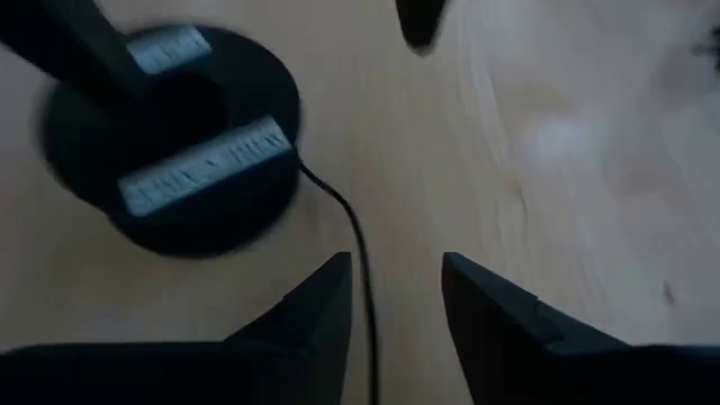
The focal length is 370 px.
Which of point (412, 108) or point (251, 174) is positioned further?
point (412, 108)

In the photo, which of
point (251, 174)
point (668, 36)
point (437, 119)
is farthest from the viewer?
point (668, 36)

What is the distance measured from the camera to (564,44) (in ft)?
0.653

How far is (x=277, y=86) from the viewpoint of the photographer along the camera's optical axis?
0.372ft

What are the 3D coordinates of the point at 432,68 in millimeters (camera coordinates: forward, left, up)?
(174, -32, 65)

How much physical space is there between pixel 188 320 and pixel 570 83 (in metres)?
0.201

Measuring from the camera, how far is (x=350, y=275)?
9.1 centimetres

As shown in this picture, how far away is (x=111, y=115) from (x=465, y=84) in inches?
5.56

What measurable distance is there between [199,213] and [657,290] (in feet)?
0.550

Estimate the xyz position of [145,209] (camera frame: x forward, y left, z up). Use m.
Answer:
(0.092, 0.055, -0.001)

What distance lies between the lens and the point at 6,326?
0.101 metres

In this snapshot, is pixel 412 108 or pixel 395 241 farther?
pixel 412 108

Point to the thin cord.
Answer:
[365, 263]

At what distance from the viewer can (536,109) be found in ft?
0.571

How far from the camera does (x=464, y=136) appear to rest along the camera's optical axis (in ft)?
0.522

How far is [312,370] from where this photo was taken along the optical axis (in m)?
0.057

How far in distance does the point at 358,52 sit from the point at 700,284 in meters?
0.174

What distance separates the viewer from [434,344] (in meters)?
0.119
